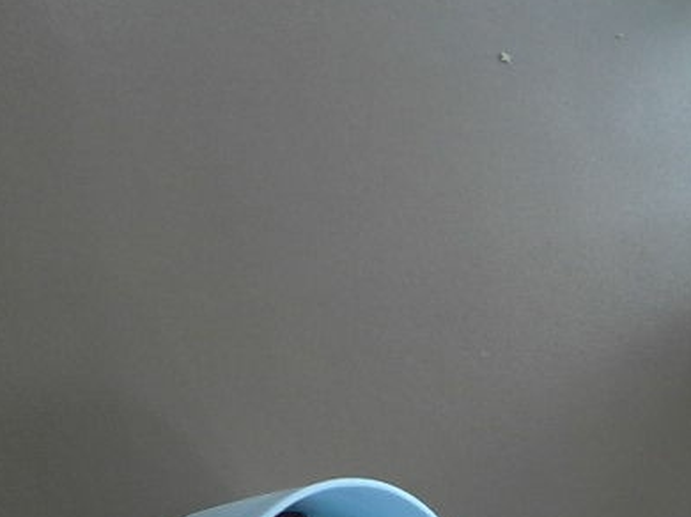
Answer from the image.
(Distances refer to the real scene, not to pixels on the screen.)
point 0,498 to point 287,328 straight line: 10 cm
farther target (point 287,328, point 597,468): point 597,468
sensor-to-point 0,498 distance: 23 cm
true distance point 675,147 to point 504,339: 16 cm
